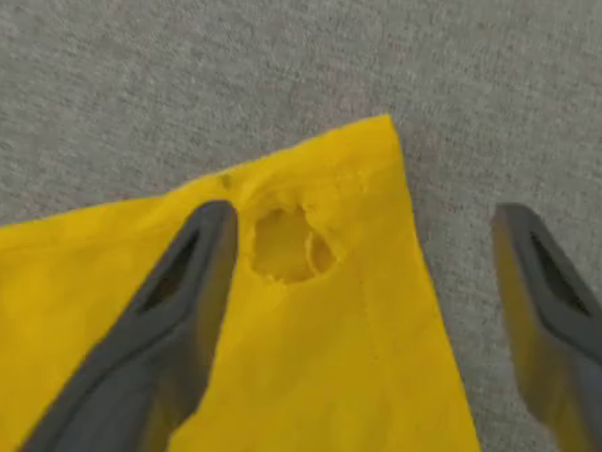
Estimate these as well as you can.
(1) Before I do anything, I need to know how wide the small dimple at (292, 250) is. [centimeters]
Solution: 1.7 cm or so.
